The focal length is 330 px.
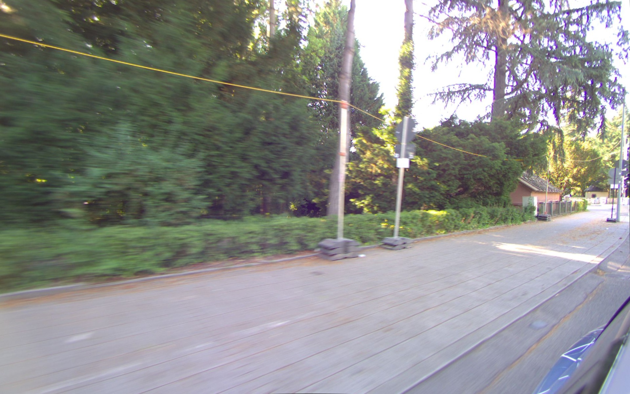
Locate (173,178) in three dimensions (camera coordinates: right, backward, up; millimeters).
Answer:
(-2395, -5692, 248)

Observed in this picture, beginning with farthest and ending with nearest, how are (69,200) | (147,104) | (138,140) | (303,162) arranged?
1. (303,162)
2. (138,140)
3. (147,104)
4. (69,200)

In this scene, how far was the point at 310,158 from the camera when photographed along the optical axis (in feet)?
35.2

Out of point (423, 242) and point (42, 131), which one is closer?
point (42, 131)

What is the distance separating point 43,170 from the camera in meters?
5.07

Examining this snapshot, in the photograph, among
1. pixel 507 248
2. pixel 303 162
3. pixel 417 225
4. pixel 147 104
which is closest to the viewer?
pixel 147 104

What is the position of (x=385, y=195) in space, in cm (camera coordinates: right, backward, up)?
(279, -1217, -8)

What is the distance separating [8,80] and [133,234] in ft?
10.9

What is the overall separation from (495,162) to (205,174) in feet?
31.7

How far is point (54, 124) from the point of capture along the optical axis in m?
5.16

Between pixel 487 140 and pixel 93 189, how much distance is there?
12104mm

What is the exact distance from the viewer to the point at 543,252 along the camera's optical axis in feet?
24.8

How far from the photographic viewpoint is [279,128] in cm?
738

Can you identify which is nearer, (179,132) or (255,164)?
(179,132)

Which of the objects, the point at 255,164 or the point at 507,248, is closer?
the point at 255,164

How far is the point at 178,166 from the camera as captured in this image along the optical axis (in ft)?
18.8

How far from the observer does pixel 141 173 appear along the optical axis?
535 centimetres

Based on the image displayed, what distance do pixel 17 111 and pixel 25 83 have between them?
0.54m

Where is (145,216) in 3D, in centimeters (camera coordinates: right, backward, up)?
(-286, -564, -39)

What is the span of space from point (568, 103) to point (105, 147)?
2239cm

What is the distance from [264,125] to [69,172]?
4.31 m

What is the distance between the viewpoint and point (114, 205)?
5.39 meters

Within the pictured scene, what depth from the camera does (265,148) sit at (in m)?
7.33
